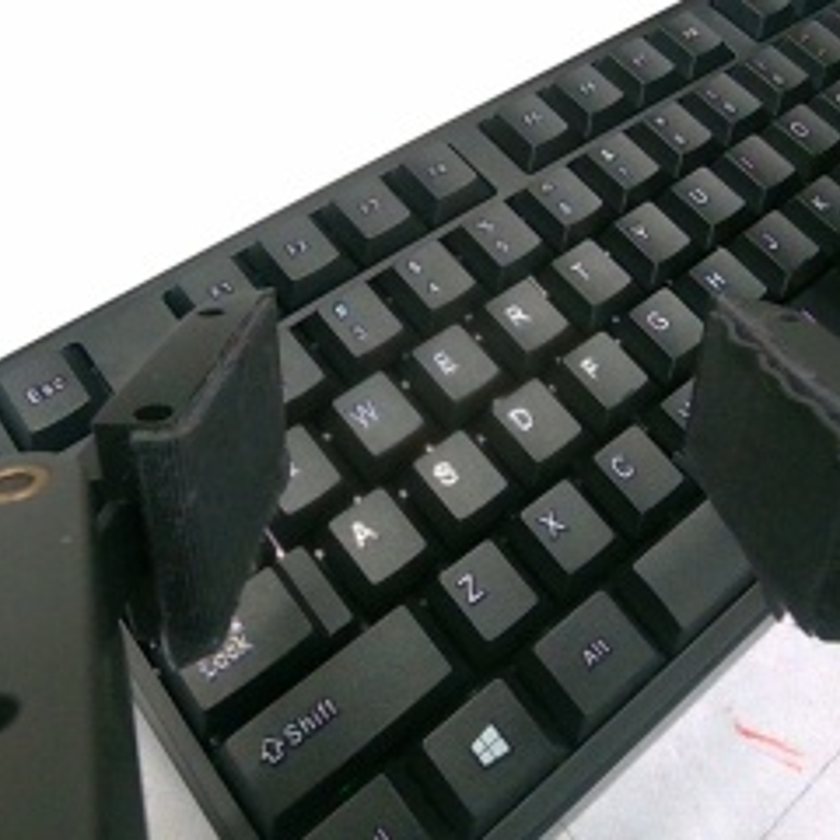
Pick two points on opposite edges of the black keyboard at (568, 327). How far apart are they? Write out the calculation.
Real size ≈ 13.1 cm
Endpoints: (456, 119), (738, 642)
Size in pixels = √((738 - 456)² + (642 - 119)²) = 594 px
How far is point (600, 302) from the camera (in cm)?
15.8
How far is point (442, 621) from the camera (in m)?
0.132
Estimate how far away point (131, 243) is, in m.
0.181
